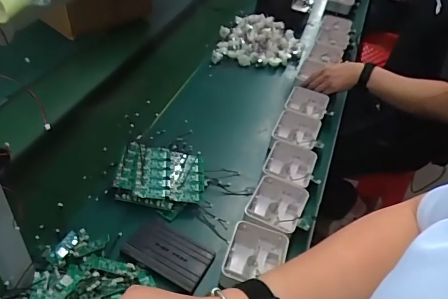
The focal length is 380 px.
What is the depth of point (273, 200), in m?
0.759
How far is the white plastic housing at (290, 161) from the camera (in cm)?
86.8
